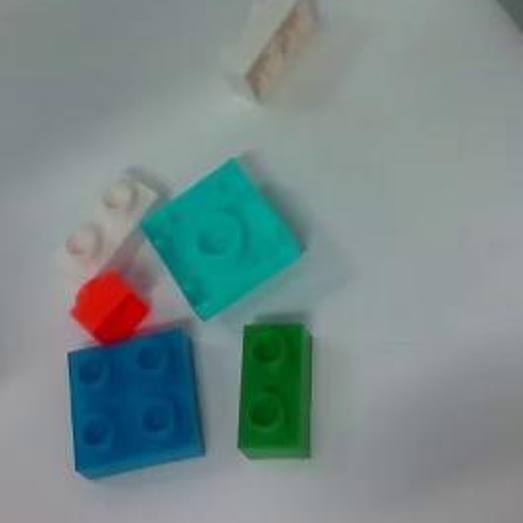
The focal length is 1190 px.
If the small green plastic block at (277, 348) were spun around to face directly toward the blue block at (133, 389), which side of the picture would it be facing, left or right?
(1) right
(2) left
(2)

Turning the picture a quarter turn clockwise, is the small green plastic block at (277, 348) then above or below the blue block at (133, 389)?
(1) below
(2) above
(1)

